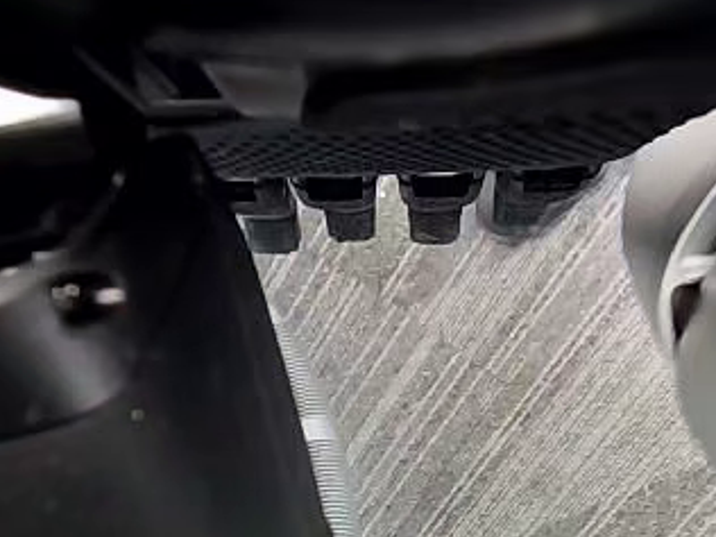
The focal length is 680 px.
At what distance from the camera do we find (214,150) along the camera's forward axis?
0.251ft

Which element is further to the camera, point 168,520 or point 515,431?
point 515,431

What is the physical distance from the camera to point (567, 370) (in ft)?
1.97

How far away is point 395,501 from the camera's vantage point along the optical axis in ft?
2.13

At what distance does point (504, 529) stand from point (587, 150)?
0.62 m

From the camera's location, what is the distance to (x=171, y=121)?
6.4 centimetres

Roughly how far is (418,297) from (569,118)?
0.57 metres

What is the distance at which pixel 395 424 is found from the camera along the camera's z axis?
64.3 centimetres

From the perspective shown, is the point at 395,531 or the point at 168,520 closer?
the point at 168,520

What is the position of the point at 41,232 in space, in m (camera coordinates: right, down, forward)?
(-0.024, -0.003, 0.054)

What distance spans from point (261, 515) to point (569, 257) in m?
0.56

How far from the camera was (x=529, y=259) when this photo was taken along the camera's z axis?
1.975ft

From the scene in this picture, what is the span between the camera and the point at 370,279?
25.16 inches

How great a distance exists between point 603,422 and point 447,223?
521 mm

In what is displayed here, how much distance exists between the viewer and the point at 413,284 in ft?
2.06

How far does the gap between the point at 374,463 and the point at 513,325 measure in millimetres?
190

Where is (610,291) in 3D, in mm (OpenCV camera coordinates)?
(216, 20, 584)

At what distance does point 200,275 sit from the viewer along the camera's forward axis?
2.38 inches

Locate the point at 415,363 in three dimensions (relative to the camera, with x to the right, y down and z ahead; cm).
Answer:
(5.4, 8.9, 63.4)

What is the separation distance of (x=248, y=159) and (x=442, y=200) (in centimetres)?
5.1

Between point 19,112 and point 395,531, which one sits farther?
point 395,531
